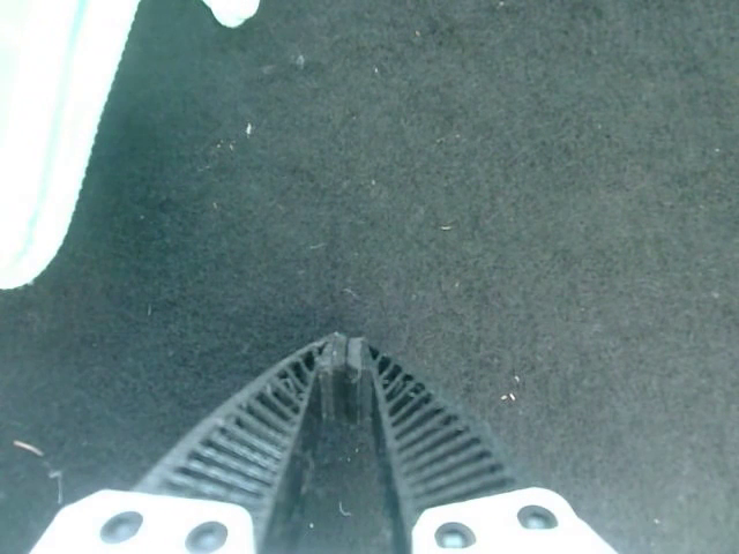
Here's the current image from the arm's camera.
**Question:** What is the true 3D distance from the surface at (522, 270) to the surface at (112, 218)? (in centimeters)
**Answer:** roughly 12.0 cm

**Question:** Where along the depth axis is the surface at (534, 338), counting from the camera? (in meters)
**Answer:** The surface at (534, 338) sits about 0.141 m away.

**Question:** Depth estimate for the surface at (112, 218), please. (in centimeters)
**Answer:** Estimated at 15.5 cm.

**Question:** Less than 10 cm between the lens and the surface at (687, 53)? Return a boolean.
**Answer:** false

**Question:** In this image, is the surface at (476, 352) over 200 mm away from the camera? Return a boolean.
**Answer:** false

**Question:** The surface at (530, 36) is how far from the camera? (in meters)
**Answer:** Close to 0.155 m.

